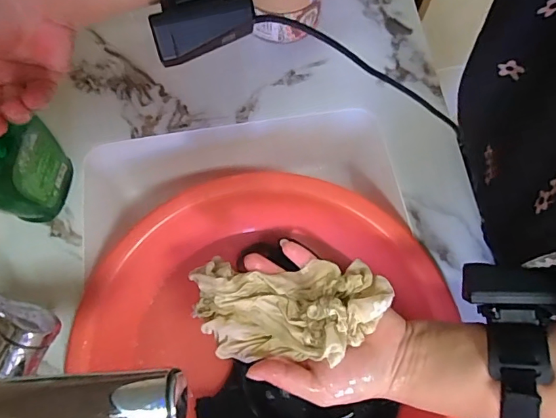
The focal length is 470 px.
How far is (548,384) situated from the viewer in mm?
297

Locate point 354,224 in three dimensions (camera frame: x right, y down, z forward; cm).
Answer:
(7.8, 1.6, 47.9)

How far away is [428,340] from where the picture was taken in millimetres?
339

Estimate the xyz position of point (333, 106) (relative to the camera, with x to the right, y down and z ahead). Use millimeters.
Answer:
(61, -113, 515)

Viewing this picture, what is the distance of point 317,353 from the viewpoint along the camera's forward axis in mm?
345

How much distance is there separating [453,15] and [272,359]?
0.937 metres

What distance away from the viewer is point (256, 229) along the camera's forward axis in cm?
53.4

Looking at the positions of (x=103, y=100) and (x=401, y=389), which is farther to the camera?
(x=103, y=100)

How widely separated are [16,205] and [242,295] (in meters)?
0.225

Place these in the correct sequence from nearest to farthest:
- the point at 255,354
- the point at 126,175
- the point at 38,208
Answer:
1. the point at 255,354
2. the point at 38,208
3. the point at 126,175

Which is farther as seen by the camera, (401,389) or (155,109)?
(155,109)

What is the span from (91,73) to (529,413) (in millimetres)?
524

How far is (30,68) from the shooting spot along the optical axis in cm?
33.1

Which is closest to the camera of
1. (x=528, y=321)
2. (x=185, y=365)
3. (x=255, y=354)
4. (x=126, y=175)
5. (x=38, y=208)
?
(x=528, y=321)

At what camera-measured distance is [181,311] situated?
54.2 centimetres

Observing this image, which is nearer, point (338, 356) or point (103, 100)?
point (338, 356)

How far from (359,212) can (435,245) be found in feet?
0.265

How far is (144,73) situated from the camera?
53.4 cm

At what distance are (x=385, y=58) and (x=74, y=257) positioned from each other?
40.4 cm

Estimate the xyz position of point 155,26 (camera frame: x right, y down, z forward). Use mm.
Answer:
(-80, -119, 302)

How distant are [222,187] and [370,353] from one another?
0.726ft

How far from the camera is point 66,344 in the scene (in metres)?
0.423

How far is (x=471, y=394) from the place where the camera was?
0.317 meters
